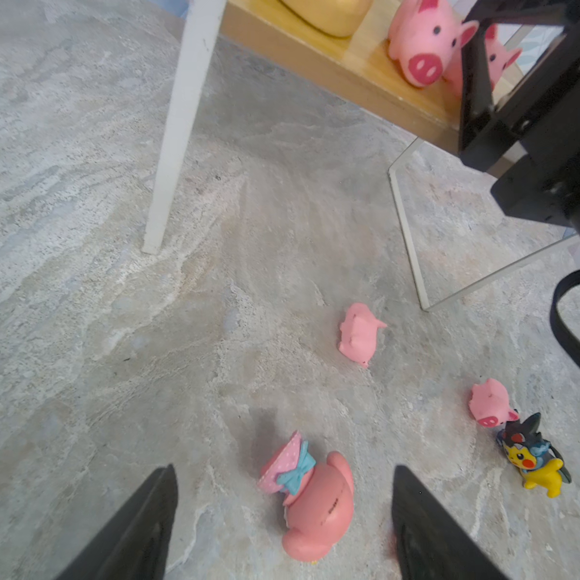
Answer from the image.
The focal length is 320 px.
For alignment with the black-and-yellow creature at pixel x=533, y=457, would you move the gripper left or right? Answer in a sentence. Relative to my fingers, the black-and-yellow creature at pixel x=533, y=457 is on my right.
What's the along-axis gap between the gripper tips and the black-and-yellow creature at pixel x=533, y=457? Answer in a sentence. The gripper's remaining advance to be level with the black-and-yellow creature at pixel x=533, y=457 is 0.132 m.
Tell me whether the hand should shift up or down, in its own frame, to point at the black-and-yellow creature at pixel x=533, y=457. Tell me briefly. Move the gripper down.
